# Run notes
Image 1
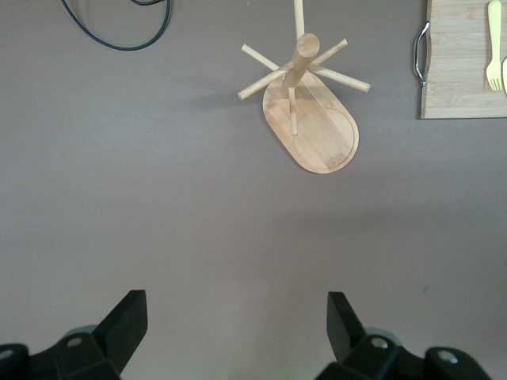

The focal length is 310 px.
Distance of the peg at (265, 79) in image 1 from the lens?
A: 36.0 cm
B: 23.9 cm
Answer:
A
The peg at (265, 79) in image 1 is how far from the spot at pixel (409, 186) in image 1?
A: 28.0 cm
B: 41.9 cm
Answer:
B
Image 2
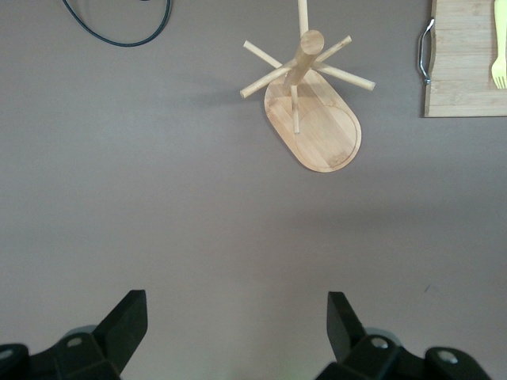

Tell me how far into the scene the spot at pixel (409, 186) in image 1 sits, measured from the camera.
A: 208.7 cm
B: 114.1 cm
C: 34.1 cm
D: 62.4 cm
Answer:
D
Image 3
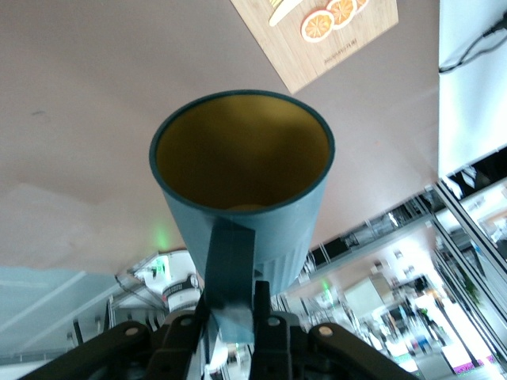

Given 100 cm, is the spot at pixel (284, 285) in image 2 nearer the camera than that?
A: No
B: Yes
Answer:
B
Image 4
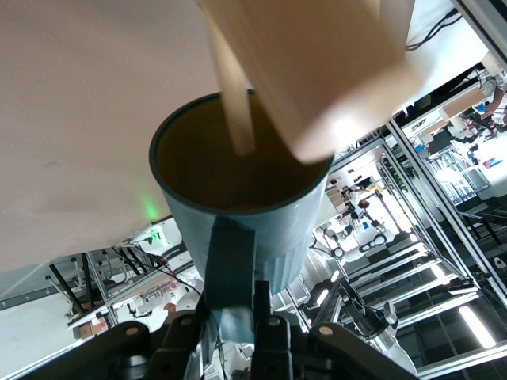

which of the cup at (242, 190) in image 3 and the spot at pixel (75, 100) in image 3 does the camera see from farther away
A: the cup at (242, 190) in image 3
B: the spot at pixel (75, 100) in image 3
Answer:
B
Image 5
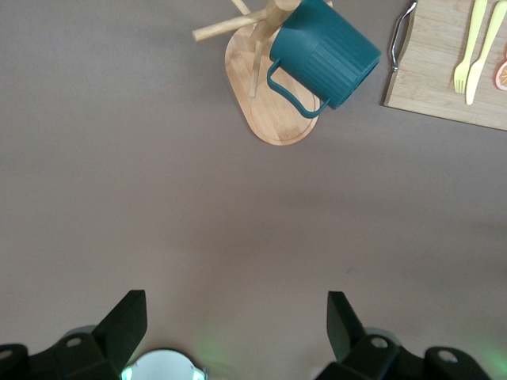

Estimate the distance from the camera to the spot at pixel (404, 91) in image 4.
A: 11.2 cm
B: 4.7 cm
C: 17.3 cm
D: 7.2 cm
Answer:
A
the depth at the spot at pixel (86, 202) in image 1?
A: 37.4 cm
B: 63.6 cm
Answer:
B
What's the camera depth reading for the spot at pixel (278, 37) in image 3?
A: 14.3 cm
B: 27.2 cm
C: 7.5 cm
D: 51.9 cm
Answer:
D
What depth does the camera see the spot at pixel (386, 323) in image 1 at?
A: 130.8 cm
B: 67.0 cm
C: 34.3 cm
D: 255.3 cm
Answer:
B
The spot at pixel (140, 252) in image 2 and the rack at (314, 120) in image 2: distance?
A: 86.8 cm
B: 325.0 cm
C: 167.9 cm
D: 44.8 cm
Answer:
D
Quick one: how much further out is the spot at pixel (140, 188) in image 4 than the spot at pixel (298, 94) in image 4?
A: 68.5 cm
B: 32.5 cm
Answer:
A
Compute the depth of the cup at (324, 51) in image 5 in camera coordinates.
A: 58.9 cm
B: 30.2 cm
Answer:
B
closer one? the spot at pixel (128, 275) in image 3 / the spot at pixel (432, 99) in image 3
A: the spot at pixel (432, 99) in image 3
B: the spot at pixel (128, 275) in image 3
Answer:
A
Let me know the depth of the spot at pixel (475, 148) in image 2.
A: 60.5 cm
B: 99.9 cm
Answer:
A
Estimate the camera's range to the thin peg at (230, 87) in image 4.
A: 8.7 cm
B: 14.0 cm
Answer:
B
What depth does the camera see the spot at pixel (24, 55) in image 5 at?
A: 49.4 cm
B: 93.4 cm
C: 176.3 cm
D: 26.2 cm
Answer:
A
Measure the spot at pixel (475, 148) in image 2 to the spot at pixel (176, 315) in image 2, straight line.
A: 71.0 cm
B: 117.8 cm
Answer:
A
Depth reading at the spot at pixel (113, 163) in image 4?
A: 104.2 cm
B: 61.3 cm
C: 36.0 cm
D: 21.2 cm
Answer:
B
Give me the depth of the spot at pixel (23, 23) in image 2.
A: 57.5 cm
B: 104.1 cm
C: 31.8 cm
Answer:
A
